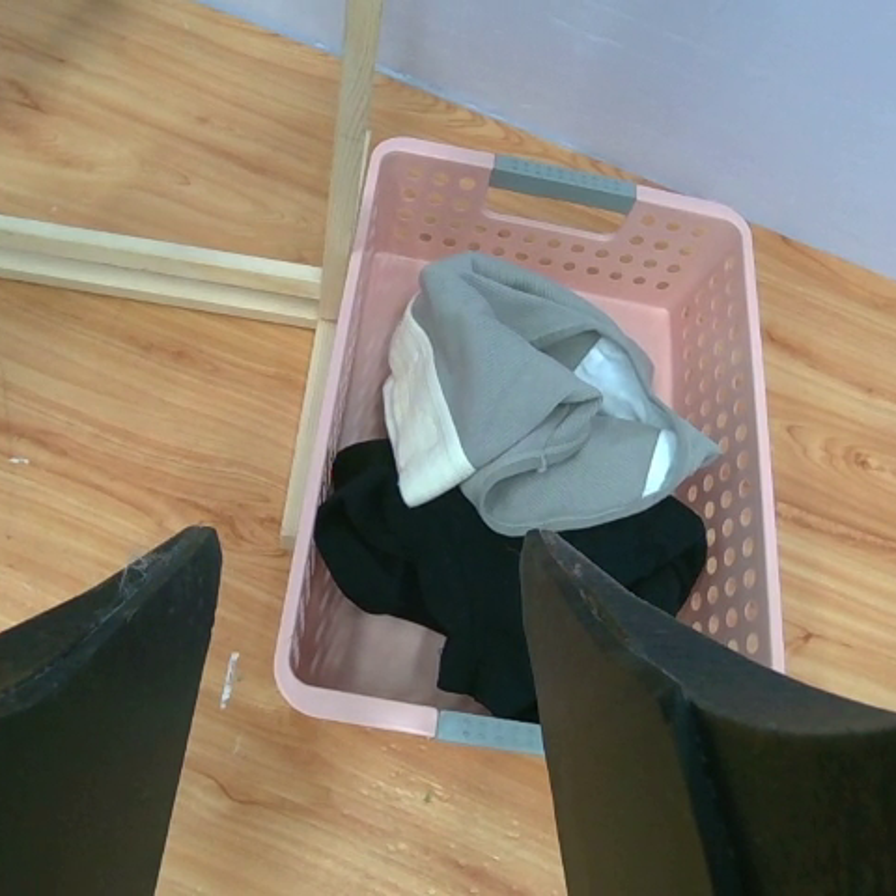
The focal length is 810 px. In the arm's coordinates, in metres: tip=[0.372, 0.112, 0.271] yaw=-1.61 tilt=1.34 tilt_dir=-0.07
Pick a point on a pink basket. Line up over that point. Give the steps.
Pink basket: pixel (663, 271)
Where the gripper would land: (319, 700)
Gap right in the image ≈ 0.192 m
Gap up in the image ≈ 0.257 m
Image right, in the arm's axes = (cos(yaw), sin(yaw)) = (cos(-1.61), sin(-1.61)) = (-0.039, -0.999)
Image up, in the arm's axes = (-sin(yaw), cos(yaw)) = (0.999, -0.039)
Move = gap right * image right + gap up * image up = 0.192 * (-0.039, -0.999) + 0.257 * (0.999, -0.039) = (0.249, -0.202) m
Goal = tip + move = (0.372, 0.112) + (0.249, -0.202) = (0.621, -0.090) m
Length of the move = sqrt(0.249^2 + (-0.202)^2) = 0.321 m
Already lined up (within 0.02 m)? 0.321 >= 0.02, so no
